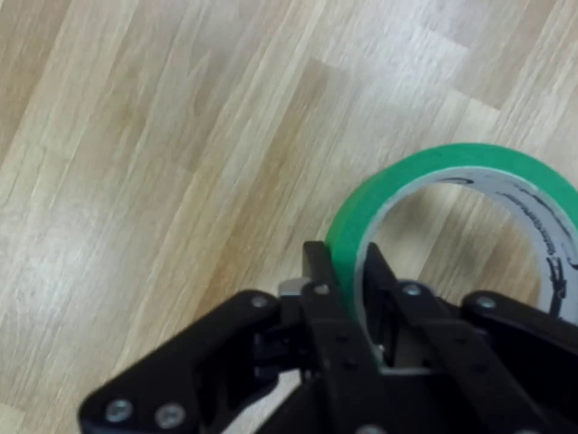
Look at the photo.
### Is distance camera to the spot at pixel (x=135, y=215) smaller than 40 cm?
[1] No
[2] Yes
[2] Yes

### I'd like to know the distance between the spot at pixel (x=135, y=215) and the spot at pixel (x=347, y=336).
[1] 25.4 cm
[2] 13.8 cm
[2] 13.8 cm

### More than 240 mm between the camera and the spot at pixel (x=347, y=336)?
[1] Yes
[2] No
[2] No

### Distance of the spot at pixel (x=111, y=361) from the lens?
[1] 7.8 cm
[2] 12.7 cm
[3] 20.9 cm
[3] 20.9 cm

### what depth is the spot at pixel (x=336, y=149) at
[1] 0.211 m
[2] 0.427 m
[1] 0.211 m

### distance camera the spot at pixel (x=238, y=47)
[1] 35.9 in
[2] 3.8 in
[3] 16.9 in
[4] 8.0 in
[4] 8.0 in

